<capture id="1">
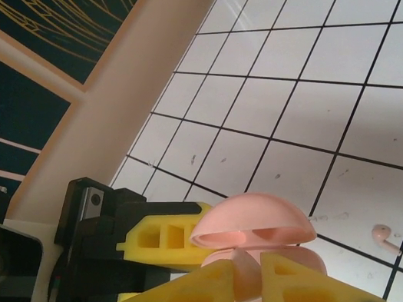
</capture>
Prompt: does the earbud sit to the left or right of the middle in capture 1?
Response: right

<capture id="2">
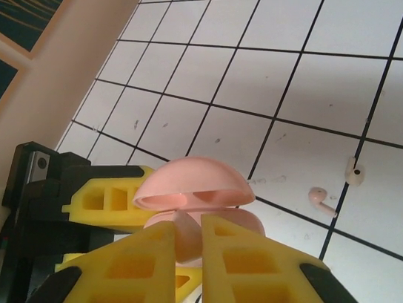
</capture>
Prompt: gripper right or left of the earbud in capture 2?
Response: left

